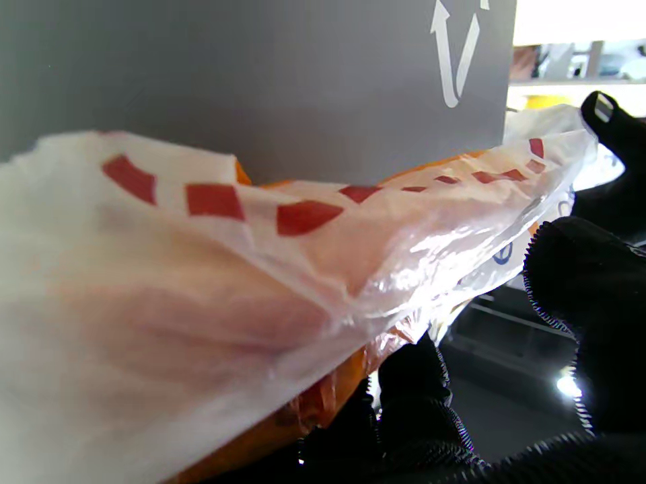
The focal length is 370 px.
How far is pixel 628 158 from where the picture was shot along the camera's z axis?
20.4cm

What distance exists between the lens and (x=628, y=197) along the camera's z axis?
0.220 metres

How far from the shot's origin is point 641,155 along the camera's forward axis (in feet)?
0.654

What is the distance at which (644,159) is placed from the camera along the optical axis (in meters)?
0.200

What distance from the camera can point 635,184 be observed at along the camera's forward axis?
0.709 ft

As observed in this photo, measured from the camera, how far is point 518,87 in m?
1.415
